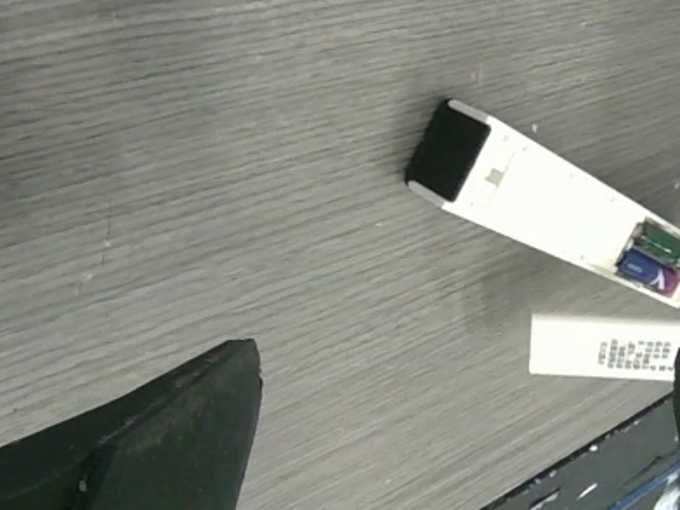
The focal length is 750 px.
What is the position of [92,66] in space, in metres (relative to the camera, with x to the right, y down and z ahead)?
(-0.052, -0.040, 0.173)

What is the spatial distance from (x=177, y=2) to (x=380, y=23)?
0.05 meters

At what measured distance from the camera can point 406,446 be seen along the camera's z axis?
279 mm

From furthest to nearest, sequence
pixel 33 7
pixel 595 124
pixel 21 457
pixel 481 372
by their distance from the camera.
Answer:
pixel 481 372, pixel 595 124, pixel 33 7, pixel 21 457

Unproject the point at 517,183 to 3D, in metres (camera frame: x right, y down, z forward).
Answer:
(0.053, -0.021, 0.218)

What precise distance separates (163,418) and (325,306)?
0.12 meters

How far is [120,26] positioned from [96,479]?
4.39 inches

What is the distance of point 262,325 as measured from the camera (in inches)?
8.82

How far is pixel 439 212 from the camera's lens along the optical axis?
0.786 feet

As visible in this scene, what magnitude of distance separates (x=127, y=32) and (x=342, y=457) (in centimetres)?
15.6

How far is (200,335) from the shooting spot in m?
0.21

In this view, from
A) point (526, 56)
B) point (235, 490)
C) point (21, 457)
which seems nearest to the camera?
point (21, 457)

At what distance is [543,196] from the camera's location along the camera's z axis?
0.23 metres

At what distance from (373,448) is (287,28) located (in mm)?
151

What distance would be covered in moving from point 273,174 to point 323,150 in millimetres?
16

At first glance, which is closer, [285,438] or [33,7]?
[33,7]

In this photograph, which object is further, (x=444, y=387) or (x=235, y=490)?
(x=444, y=387)

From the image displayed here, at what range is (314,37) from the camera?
19.4cm

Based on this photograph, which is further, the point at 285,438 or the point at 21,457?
the point at 285,438

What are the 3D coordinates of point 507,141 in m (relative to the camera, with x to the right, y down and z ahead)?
(0.048, -0.032, 0.209)

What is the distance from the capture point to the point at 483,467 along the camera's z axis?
0.31 m

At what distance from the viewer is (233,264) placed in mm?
211

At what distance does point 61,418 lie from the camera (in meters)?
0.20
